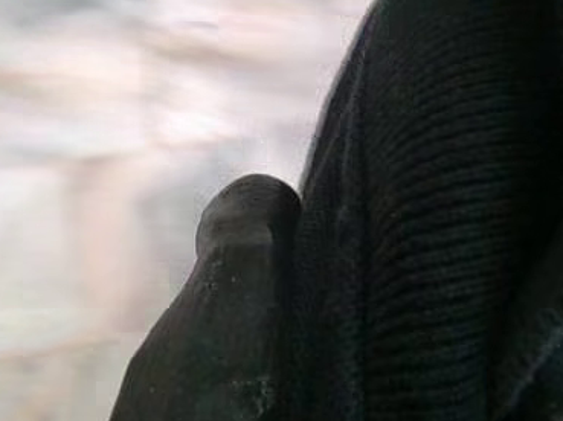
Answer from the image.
How far away does the surface at (165, 218) sit from the point where this was shot, in centimetres? Tell me briefly.
The surface at (165, 218) sits 80.9 centimeters from the camera.

How far away does the surface at (55, 214) sit from the point where this was shot, in centimetres? Tell me briefly.
The surface at (55, 214) sits 81.5 centimeters from the camera.

How far away does the surface at (228, 130) sit from the point where this was shot, in centimetres? Tell me briefly.
The surface at (228, 130) sits 84.5 centimeters from the camera.

